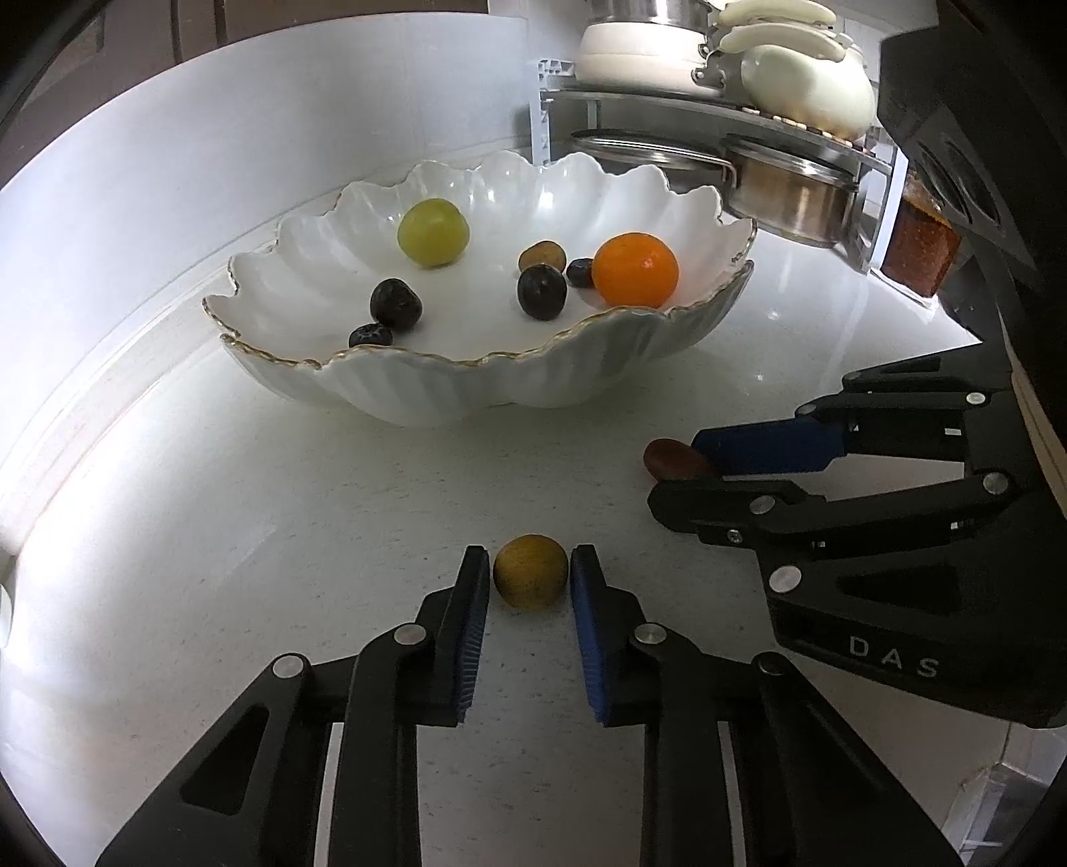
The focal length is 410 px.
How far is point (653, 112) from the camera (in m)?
0.445
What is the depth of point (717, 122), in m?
0.397
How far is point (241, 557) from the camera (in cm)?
13.3
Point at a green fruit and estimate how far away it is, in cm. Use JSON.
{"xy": [435, 233], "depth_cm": 22.3}
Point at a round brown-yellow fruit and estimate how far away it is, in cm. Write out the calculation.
Position in the image: (531, 567)
Endpoints: (531, 535), (531, 611)
Apparent span = 611 - 535 = 76 px
Real span: about 2.2 cm
Depth = focal length * real span / apparent span = 410 * 2.2 / 76 = 11.9 cm
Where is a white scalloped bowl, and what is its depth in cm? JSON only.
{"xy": [291, 314], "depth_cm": 19.4}
